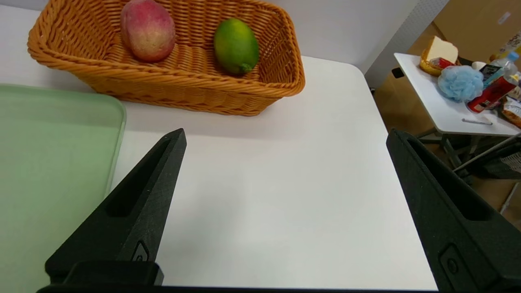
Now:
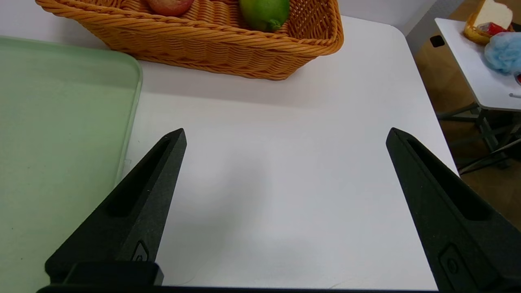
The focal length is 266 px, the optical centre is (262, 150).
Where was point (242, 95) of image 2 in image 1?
[219, 131]
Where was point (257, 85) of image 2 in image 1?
[232, 121]
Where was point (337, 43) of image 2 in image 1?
[299, 85]
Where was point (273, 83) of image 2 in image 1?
[247, 118]
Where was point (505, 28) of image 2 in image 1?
[453, 62]
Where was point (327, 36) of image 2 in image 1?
[291, 79]
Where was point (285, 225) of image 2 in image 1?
[260, 248]
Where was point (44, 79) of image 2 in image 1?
[32, 121]
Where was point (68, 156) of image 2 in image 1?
[55, 193]
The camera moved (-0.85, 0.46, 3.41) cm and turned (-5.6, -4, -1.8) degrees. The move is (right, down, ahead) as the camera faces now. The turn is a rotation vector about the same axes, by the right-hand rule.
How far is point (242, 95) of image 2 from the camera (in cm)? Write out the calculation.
Same point in image 1: (219, 131)
Lens distortion: small
Corrected for the turn = (219, 131) rotated by (5.6, 4, 1.8) degrees = (239, 104)
Parallax in y = 104 − 95 = 9 px, too small to triangulate
Estimated depth ≈ 33.3 cm
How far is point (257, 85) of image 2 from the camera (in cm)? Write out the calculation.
Same point in image 1: (232, 121)
Lens distortion: small
Corrected for the turn = (232, 121) rotated by (5.6, 4, 1.8) degrees = (252, 94)
Parallax in y = 94 − 85 = 9 px, too small to triangulate
Estimated depth ≈ 34.7 cm
